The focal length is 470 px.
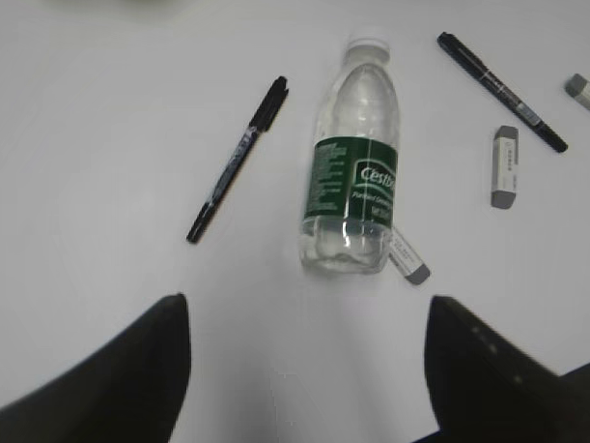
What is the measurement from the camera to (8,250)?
0.311m

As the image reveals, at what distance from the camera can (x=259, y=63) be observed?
0.366 m

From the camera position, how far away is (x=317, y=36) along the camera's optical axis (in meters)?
0.380

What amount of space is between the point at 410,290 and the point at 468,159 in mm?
118

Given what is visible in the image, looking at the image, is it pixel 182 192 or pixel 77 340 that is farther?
pixel 182 192

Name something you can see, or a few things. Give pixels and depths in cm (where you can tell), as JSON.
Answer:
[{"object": "clear plastic water bottle", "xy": [353, 172]}, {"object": "white counter", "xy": [104, 103], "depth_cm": 34.1}, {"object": "grey-white eraser", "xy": [409, 259], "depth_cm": 34.3}]

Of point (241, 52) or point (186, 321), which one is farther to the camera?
point (241, 52)

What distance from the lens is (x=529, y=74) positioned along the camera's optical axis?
0.404 meters

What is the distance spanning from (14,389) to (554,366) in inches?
14.40

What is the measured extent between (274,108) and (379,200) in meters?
0.113

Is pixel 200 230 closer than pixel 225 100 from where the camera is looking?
Yes

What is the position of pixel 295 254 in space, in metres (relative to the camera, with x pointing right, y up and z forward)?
(0.001, -0.024, 0.340)

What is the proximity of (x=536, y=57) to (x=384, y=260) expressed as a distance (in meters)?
0.246

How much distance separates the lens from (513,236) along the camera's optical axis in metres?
0.371

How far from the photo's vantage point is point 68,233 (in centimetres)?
31.9

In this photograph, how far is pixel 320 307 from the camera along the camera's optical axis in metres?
0.336

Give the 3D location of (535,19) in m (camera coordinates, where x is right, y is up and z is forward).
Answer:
(0.214, 0.179, 0.418)

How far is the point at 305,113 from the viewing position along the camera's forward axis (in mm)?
364
